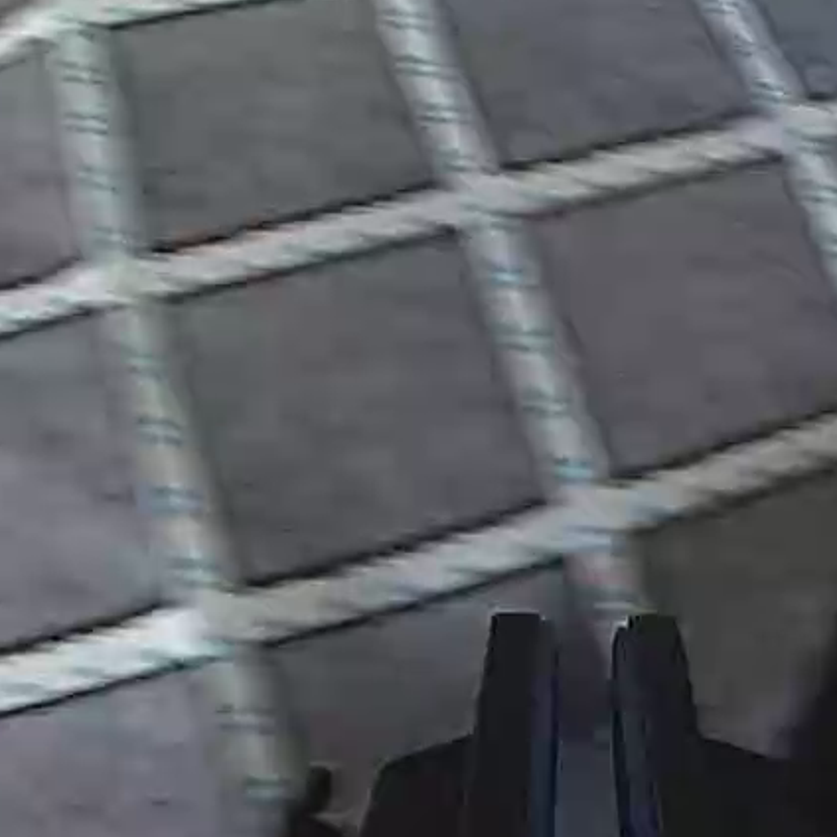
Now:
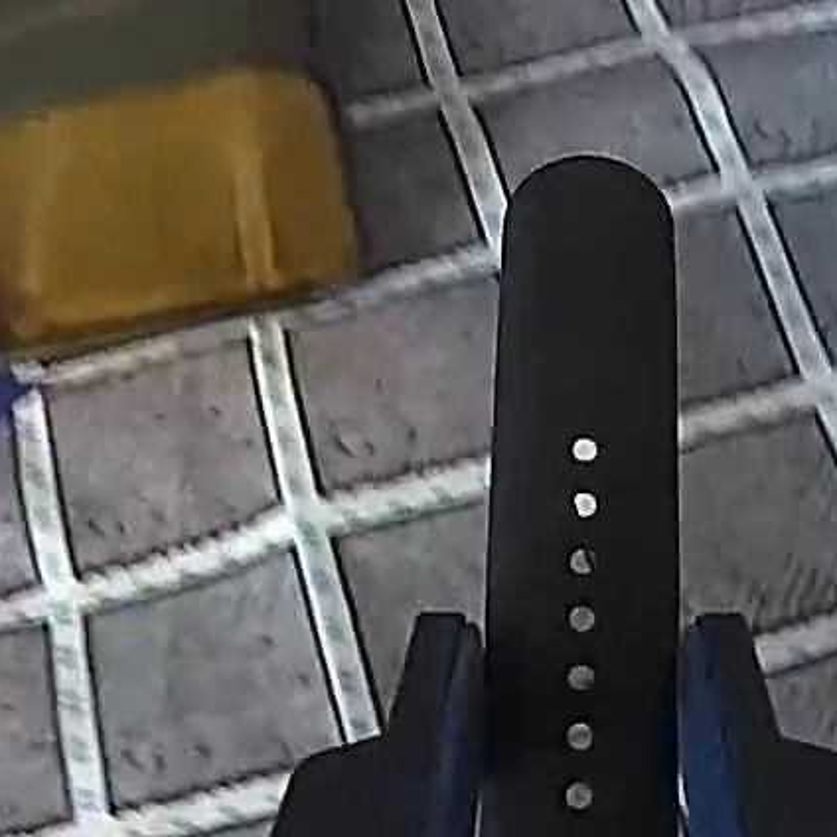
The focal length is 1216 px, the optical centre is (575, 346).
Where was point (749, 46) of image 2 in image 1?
out of view
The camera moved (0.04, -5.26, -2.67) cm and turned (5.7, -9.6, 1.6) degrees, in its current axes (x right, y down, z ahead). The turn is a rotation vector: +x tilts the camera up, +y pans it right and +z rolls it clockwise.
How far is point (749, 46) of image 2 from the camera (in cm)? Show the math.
Match in image 1: out of view, so can't triangulate
Depth by eye ~ 22.8 cm
